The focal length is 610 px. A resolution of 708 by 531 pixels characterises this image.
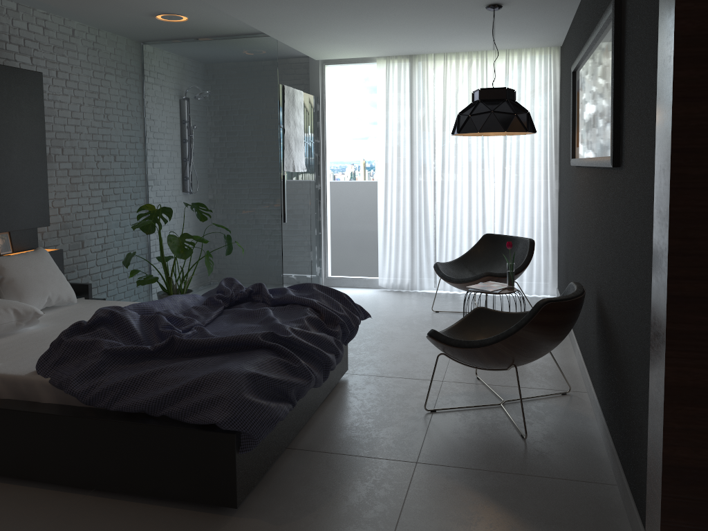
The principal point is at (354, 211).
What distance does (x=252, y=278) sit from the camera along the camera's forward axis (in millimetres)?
5762

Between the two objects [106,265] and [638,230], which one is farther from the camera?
[106,265]

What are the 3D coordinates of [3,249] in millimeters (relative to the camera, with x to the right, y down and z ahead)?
(-2394, 266, 4175)

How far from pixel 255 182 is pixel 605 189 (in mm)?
3418

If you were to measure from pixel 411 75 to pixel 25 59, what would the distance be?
11.6 ft

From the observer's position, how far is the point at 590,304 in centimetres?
360

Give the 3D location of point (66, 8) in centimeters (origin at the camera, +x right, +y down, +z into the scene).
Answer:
(-216, -152, 459)

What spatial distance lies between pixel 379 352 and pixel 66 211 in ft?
8.97

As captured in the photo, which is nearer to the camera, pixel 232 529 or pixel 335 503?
pixel 232 529

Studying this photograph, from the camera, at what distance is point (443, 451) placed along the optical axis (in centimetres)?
289

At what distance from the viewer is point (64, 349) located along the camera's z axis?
274cm

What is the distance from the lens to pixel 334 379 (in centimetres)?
365

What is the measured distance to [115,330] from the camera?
2.90 m

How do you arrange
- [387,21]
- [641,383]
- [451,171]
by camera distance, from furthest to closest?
[451,171] → [387,21] → [641,383]

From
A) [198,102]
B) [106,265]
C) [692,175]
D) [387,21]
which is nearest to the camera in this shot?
[692,175]

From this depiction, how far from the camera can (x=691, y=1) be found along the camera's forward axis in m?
0.92

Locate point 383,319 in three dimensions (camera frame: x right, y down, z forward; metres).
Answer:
(0.26, 0.95, 5.36)

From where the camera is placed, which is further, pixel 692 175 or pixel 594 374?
pixel 594 374

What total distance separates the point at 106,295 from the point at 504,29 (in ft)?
13.6

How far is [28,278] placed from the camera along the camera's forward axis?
381 centimetres

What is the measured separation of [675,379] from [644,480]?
1411 millimetres

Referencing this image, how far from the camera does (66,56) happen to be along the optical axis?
192 inches

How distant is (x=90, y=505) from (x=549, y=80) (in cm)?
529
